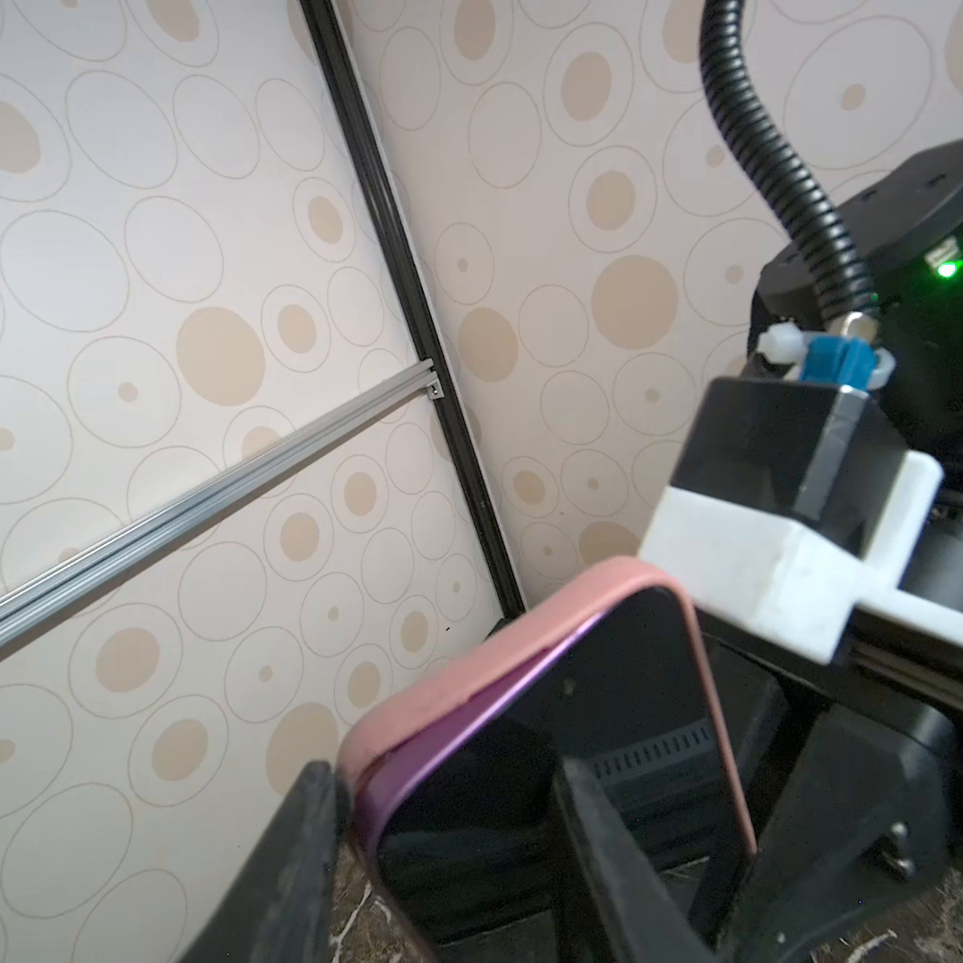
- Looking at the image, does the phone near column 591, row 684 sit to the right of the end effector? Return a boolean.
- True
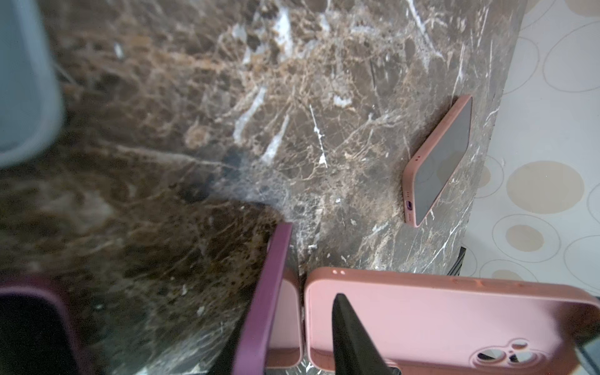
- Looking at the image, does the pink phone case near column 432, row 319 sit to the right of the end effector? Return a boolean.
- True
